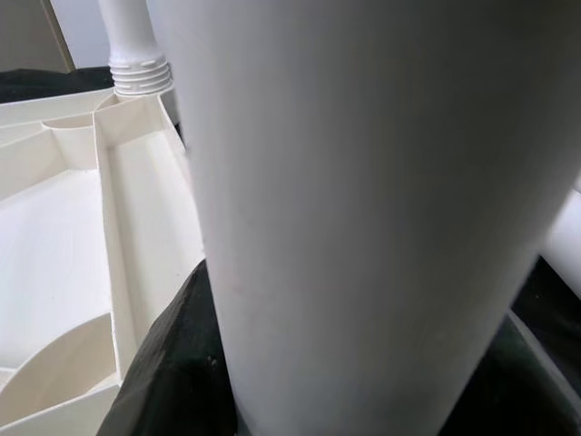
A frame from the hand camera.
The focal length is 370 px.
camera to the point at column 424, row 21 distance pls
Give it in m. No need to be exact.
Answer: 0.04m
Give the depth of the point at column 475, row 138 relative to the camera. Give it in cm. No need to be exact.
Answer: 4cm
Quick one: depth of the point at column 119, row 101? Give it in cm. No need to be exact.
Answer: 36cm
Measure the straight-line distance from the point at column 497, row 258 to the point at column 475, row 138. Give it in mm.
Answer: 19mm
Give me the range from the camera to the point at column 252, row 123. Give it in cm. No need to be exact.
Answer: 4cm
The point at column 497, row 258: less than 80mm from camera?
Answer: yes
